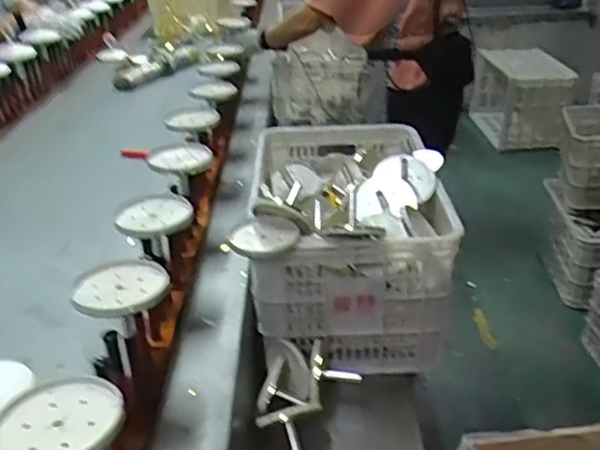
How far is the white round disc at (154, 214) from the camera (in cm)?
90.0
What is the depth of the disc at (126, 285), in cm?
72.6
